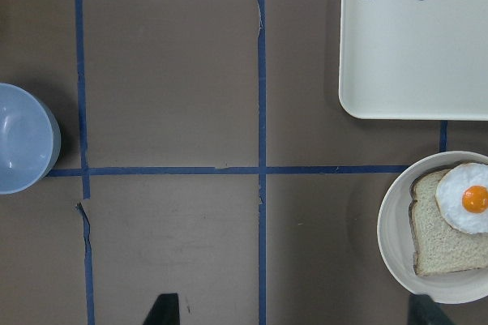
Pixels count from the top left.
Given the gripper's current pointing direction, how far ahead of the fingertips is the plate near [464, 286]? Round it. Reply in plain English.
In the gripper's forward direction, the gap from the tips to the plate near [464, 286] measures 32 centimeters.
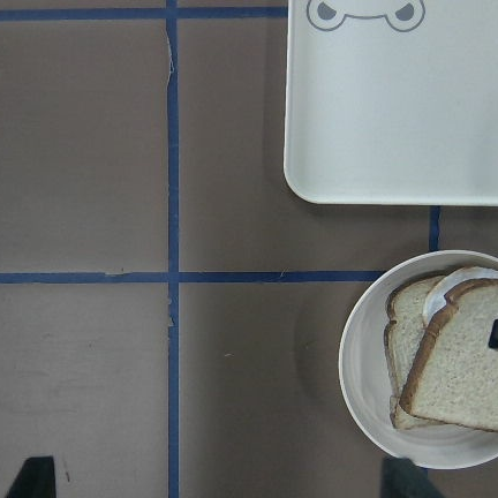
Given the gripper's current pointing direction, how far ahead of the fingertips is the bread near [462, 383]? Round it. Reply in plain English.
In the gripper's forward direction, the gap from the tips to the bread near [462, 383] measures 30 centimeters.
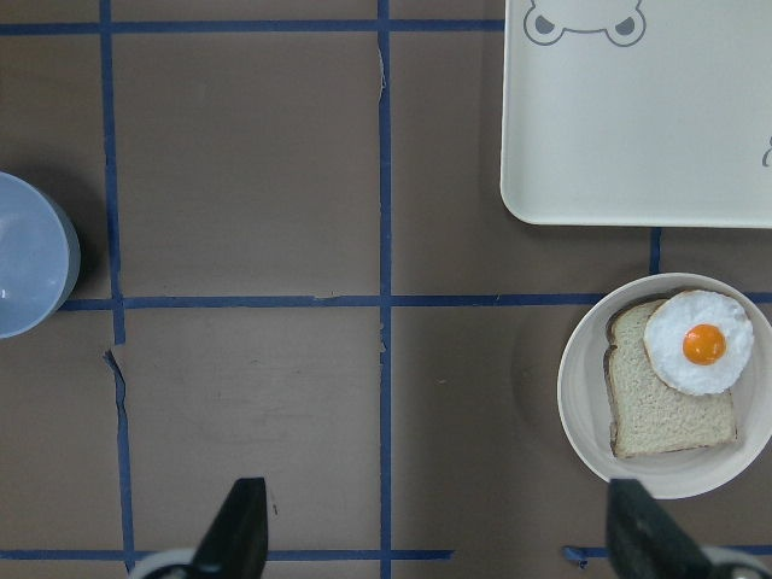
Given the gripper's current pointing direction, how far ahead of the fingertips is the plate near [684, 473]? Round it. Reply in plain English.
In the gripper's forward direction, the gap from the tips to the plate near [684, 473] measures 33 centimeters.
